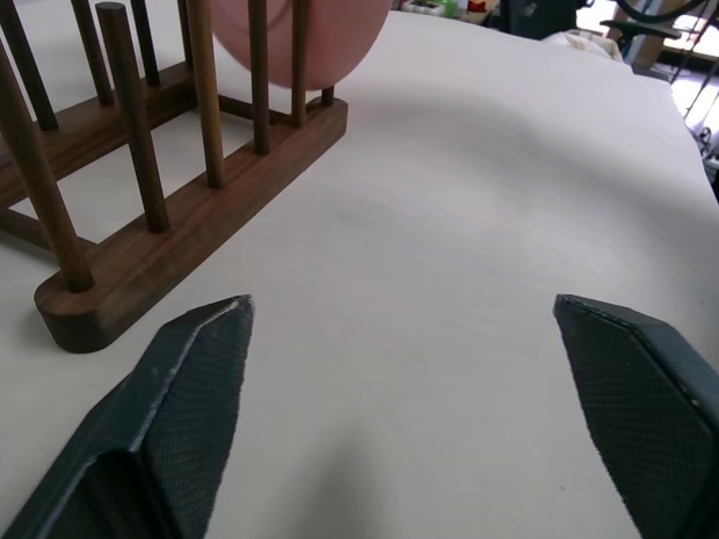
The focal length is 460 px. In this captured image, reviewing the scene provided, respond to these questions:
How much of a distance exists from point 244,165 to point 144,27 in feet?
0.381

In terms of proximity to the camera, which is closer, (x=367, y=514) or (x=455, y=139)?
(x=367, y=514)

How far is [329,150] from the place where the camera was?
0.917 ft

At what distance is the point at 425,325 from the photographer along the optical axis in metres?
0.178

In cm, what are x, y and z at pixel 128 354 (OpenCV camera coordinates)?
(-7.8, 2.9, 15.4)

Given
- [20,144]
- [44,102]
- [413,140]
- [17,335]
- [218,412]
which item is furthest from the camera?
[413,140]

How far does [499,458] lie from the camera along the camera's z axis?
138 mm

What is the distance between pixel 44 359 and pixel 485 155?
258 millimetres

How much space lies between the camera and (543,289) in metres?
0.203

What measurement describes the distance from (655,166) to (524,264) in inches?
7.13

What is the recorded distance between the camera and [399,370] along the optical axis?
0.160 meters

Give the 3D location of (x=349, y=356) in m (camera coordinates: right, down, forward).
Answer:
(-0.003, 0.031, 0.163)

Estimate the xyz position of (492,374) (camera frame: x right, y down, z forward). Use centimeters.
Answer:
(4.7, 3.8, 16.3)

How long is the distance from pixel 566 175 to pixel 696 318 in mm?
122

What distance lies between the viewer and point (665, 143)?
35.2 cm

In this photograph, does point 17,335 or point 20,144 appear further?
point 17,335

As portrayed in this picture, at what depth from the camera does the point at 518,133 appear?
1.079 feet

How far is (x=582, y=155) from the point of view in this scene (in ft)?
1.031

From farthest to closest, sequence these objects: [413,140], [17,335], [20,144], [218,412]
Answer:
[413,140]
[17,335]
[20,144]
[218,412]

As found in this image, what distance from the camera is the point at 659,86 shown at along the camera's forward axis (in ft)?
1.528

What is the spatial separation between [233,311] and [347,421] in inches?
2.72

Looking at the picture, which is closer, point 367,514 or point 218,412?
point 218,412

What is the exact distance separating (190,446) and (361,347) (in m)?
0.102
